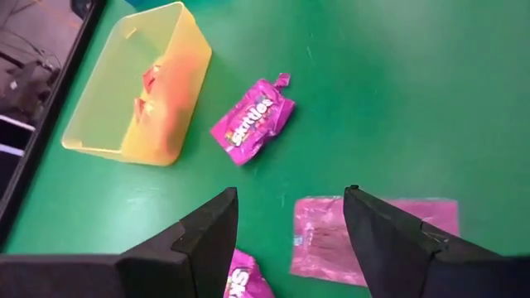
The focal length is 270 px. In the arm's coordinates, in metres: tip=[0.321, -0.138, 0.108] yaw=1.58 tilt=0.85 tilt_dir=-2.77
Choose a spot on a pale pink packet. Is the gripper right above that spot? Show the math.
Pale pink packet: pixel (331, 241)
Going straight down, the gripper lands at: (335, 233)
Offset right in the picture ≈ -0.004 m
Offset up in the picture ≈ -0.005 m
Picture right, in the arm's axes = (cos(yaw), sin(yaw)) = (cos(1.58), sin(1.58)) = (-0.009, 1.000)
Picture up, in the arm's axes = (-sin(yaw), cos(yaw)) = (-1.000, -0.009)
Move = offset right · picture right + offset up · picture up = -0.004 · (-0.009, 1.000) + (-0.005) · (-1.000, -0.009) = (0.005, -0.004) m
Goal = tip + move = (0.321, -0.138) + (0.005, -0.004) = (0.326, -0.142) m
Length of the move = √(0.005² + (-0.004)²) = 0.006 m
Lined up (within 0.02 m)? 0.006 < 0.02, so yes
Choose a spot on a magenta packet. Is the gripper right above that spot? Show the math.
Magenta packet: pixel (244, 285)
Going straight down, the gripper lands at: (335, 233)
Offset right in the picture ≈ -0.072 m
Offset up in the picture ≈ -0.035 m
Picture right, in the arm's axes = (cos(yaw), sin(yaw)) = (cos(1.58), sin(1.58)) = (-0.009, 1.000)
Picture up, in the arm's axes = (-sin(yaw), cos(yaw)) = (-1.000, -0.009)
Move = offset right · picture right + offset up · picture up = -0.072 · (-0.009, 1.000) + (-0.035) · (-1.000, -0.009) = (0.036, -0.072) m
Goal = tip + move = (0.321, -0.138) + (0.036, -0.072) = (0.357, -0.210) m
Length of the move = √(0.036² + (-0.072)²) = 0.080 m
Lined up (within 0.02 m)? 0.080 ≥ 0.02, so no
